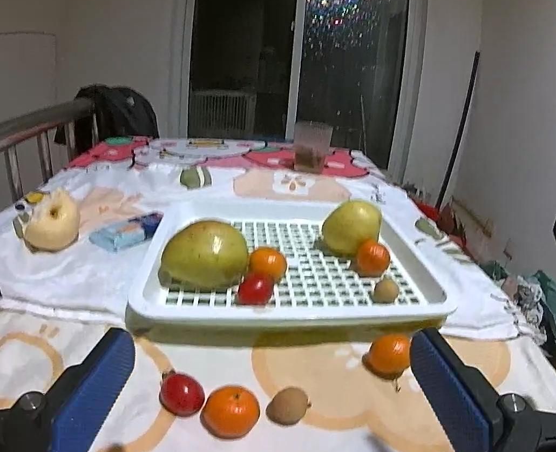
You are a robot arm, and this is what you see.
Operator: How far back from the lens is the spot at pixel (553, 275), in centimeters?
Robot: 116.1 cm
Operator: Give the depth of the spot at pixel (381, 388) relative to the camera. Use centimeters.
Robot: 23.9 cm
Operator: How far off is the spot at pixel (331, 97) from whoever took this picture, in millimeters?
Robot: 2083 mm
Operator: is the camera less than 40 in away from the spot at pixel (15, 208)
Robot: yes
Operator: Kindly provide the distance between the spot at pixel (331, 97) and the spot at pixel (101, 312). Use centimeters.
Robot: 210.3 cm
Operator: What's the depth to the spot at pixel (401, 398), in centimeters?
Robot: 23.0 cm
